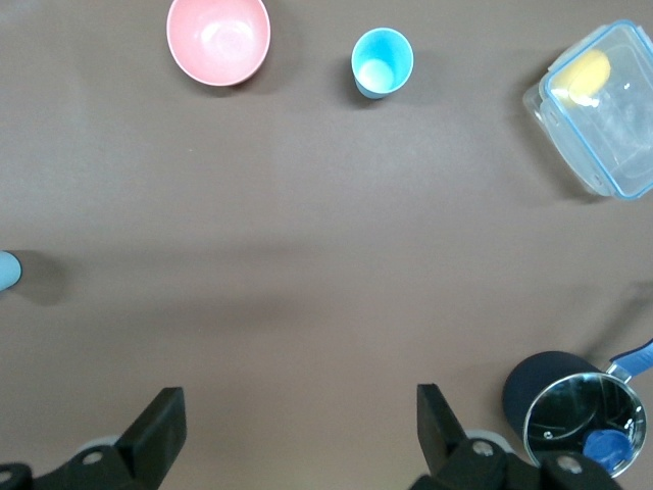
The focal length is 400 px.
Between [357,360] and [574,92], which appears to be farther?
[357,360]

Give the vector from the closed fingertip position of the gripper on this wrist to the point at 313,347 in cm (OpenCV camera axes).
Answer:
(-1.3, 9.9, 45.9)

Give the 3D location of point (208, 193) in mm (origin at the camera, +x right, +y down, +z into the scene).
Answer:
(-180, -79, 589)

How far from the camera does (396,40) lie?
0.493 m

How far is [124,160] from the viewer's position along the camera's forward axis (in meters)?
0.584

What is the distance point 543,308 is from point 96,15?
31.02 inches

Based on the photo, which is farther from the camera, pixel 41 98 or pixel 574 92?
pixel 41 98

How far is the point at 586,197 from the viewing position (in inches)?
22.95

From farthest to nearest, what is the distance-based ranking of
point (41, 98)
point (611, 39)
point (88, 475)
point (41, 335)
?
1. point (41, 335)
2. point (41, 98)
3. point (611, 39)
4. point (88, 475)

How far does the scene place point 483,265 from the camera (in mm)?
600

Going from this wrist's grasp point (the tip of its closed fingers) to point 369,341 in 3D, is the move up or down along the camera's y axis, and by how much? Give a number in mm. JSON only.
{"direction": "down", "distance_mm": 89}

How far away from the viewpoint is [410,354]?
2.042 feet

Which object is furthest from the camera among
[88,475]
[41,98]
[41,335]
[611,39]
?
[41,335]

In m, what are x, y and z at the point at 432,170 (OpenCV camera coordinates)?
(0.152, -0.111, 0.581)

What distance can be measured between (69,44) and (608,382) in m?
0.900

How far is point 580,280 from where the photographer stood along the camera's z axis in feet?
1.973

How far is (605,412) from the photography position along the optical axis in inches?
22.09

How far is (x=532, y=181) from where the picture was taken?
58.1 centimetres

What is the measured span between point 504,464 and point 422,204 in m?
0.512

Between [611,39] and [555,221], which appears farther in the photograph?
[555,221]

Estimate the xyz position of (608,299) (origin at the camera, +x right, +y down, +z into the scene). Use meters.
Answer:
(0.433, 0.082, 0.605)

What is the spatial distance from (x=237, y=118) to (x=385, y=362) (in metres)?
0.435

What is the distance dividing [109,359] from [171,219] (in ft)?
0.829

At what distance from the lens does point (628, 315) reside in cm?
60.9

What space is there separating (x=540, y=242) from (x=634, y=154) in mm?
162

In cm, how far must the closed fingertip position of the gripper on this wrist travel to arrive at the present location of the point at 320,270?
44.1

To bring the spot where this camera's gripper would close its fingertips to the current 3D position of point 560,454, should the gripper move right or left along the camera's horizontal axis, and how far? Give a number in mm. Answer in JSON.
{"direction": "right", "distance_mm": 69}
